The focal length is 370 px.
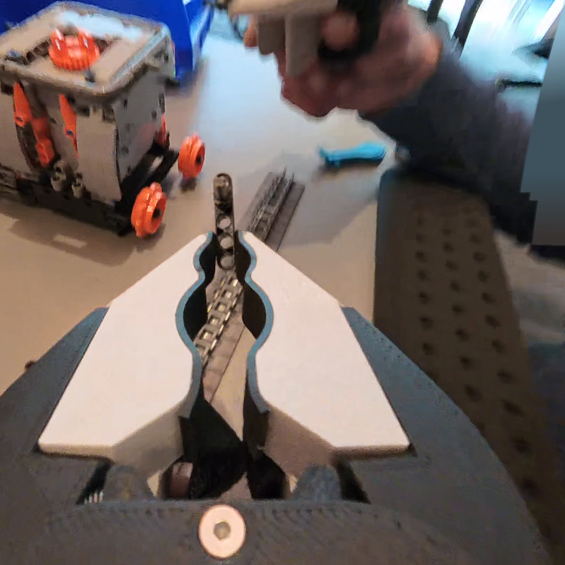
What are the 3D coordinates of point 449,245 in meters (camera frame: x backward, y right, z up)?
(-0.323, 0.129, 0.030)

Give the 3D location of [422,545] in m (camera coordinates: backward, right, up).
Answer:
(-0.052, 0.017, -0.034)

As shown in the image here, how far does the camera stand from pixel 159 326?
0.09 m

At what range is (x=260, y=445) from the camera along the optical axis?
76 millimetres

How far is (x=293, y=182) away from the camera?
36.2 cm

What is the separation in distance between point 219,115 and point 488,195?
0.29 metres

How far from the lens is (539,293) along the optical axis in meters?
1.58

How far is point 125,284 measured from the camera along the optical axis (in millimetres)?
245

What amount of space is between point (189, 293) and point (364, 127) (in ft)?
1.42

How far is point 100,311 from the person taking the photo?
0.09 metres

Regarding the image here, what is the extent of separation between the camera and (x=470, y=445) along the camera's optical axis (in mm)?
70

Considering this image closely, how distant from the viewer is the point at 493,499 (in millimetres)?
63

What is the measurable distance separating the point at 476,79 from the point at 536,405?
0.826 ft

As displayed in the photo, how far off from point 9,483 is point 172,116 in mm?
414

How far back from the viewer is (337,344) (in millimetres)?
87

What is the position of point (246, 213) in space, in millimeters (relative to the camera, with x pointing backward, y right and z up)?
(-318, -34, 60)
